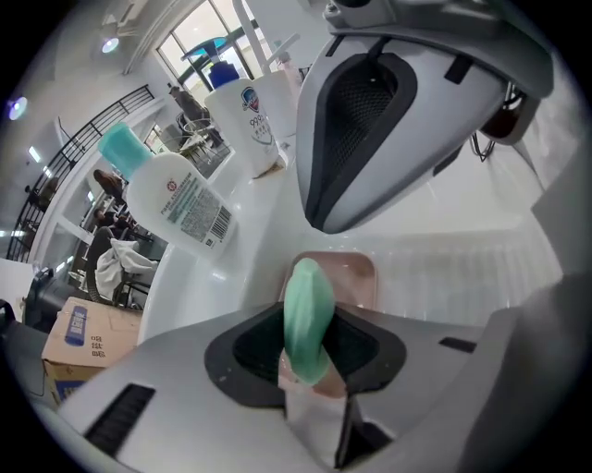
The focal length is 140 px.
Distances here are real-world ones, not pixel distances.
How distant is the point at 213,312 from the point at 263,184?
0.147 meters

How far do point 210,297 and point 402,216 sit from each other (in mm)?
216

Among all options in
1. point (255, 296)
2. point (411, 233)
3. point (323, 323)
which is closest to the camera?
point (323, 323)

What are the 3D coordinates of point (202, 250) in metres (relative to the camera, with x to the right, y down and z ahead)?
(-0.079, 0.012, 0.100)

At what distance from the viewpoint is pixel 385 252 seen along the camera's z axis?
0.421 ft

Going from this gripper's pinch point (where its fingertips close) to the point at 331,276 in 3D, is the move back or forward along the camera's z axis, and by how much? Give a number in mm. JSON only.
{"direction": "forward", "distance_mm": 24}

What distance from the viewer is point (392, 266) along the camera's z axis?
120 mm

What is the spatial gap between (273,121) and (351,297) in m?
0.293

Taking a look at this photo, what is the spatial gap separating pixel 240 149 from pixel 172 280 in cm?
16.0

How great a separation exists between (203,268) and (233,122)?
15.3cm

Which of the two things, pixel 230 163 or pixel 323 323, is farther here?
pixel 230 163

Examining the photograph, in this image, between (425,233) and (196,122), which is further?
(196,122)

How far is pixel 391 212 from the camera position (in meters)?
0.146

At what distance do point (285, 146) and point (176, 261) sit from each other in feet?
0.722

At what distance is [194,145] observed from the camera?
50.56 inches

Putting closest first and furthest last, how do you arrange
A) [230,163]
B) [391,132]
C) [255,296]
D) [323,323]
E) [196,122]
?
1. [391,132]
2. [323,323]
3. [255,296]
4. [230,163]
5. [196,122]

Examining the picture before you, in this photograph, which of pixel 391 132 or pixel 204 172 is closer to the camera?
pixel 391 132

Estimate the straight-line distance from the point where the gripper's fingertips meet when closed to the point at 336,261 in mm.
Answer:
49

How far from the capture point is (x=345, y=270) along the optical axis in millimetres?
133

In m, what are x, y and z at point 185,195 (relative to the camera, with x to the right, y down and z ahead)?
(-0.078, -0.028, 0.079)

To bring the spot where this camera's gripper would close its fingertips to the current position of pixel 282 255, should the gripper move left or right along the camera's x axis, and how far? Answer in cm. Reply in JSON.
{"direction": "left", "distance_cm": 2.5}

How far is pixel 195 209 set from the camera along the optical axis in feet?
0.287

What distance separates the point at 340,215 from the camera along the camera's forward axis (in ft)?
0.216

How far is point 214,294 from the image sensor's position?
10.7 cm

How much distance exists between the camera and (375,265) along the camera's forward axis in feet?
0.402

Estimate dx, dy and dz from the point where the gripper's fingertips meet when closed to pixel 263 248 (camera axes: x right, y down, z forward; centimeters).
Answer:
(-4.0, -4.2, 1.1)

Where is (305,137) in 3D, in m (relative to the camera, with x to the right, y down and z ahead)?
(0.004, -0.059, 0.073)
